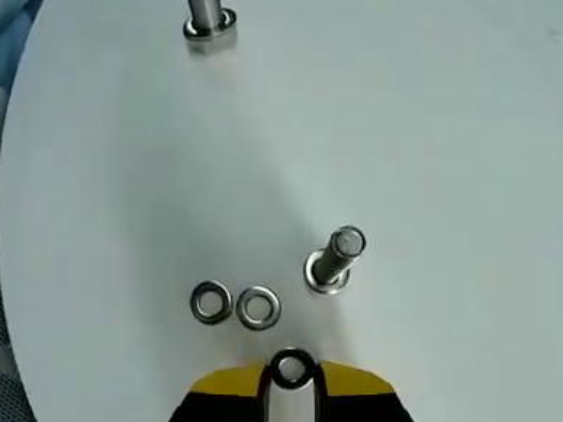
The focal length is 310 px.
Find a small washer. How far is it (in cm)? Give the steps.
Pixel: (211, 286)
Opposite edges: (211, 280), (211, 324)
Span in pixels = 324 − 280 = 44 px
Physical span ≈ 2.0 cm
Depth = focal length × physical span ÷ span in pixels = 310 × 2.0 ÷ 44 = 14.1 cm
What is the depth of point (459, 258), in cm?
13.4
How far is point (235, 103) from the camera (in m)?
0.162
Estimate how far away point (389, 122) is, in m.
0.156
